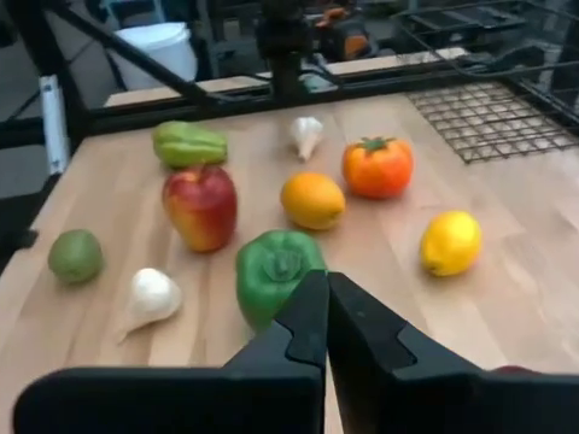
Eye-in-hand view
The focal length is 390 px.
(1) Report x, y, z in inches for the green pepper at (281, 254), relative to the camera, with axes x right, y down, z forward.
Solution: (-0.3, 1.1, 11.8)
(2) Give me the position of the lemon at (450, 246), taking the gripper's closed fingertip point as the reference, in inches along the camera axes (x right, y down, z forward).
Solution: (5.0, 0.2, 9.1)
